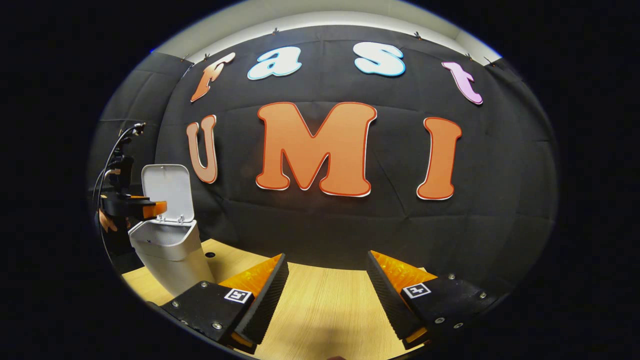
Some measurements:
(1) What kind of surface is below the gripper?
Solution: A light wooden tabletop.
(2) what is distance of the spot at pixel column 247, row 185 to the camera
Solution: About 0.509 m
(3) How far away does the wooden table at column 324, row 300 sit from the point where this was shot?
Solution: About 0.383 m
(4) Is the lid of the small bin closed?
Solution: No, it's open.
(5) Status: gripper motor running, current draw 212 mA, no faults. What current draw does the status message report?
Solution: The reported current draw is 212 mA.
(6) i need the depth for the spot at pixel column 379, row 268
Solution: About 0.104 m
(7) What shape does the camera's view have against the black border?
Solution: The view is roughly a rounded oval.
